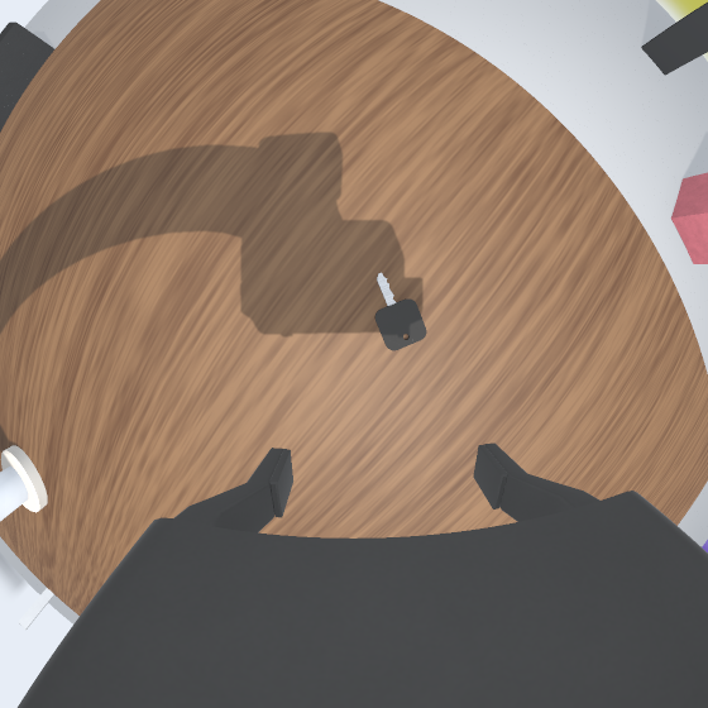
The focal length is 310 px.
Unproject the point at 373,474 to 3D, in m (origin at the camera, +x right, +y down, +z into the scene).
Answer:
(0.014, 0.087, 0.214)

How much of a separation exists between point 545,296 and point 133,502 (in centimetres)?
39.3

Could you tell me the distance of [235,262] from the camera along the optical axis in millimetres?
186

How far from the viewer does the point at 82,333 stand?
0.19 metres

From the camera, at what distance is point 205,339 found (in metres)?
0.19

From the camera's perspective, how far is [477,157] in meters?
0.17

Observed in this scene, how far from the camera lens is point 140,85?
0.498 ft

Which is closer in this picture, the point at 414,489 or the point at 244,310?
the point at 244,310

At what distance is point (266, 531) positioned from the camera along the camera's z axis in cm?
22.4

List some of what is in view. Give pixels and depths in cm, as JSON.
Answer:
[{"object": "key", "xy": [398, 319], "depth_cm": 19.1}]

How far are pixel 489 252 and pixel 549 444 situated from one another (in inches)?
6.31

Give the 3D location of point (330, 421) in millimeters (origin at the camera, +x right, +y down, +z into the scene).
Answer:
(-16, 45, 206)

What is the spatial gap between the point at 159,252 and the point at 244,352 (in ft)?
0.32

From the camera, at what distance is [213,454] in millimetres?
210

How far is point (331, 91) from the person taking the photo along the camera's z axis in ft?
0.54

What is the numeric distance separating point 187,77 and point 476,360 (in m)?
0.32

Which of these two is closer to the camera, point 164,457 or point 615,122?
point 164,457
